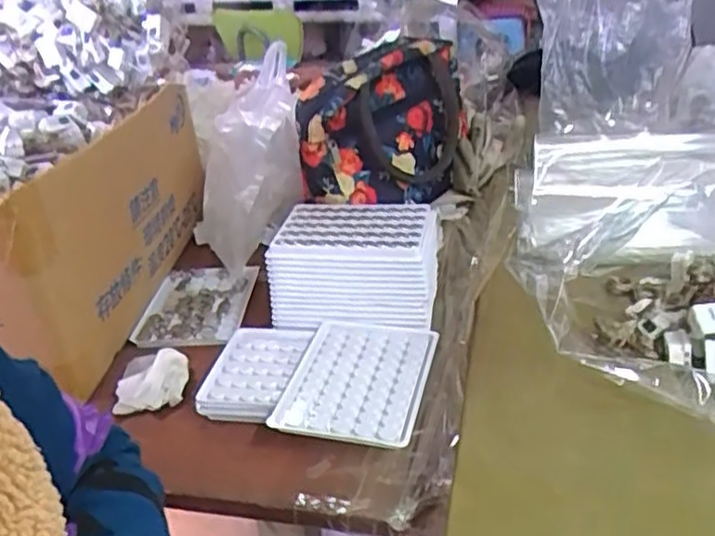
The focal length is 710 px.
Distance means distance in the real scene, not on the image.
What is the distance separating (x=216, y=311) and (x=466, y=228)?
261mm

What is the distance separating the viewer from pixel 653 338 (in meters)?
0.480

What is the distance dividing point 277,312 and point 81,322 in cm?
14.9

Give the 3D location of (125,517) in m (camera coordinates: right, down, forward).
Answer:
(-0.104, 0.113, 0.321)

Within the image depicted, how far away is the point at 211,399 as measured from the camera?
1.668 feet

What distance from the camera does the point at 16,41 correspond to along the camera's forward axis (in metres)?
0.668

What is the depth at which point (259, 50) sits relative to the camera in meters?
2.336

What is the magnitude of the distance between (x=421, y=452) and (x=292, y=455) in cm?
8.4

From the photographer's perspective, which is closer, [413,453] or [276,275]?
[413,453]

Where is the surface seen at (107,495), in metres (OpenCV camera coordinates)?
(-0.115, 0.105, 0.328)

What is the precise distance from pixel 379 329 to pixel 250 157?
0.236 m

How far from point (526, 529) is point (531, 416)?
0.083 metres

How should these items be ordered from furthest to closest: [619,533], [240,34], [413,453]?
[240,34] > [413,453] > [619,533]

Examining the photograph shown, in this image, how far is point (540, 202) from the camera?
2.153ft

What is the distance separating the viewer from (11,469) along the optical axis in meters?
0.226

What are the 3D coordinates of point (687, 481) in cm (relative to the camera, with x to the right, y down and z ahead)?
(17.3, 11.2, 37.5)

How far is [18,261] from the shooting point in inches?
18.67

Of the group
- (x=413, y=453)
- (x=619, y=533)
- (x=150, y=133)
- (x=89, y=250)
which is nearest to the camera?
(x=619, y=533)

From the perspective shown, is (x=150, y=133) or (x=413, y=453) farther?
(x=150, y=133)

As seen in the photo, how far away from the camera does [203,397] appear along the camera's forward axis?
512mm

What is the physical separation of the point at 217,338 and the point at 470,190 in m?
0.317

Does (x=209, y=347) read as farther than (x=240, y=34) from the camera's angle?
No

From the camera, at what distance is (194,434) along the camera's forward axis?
509 mm
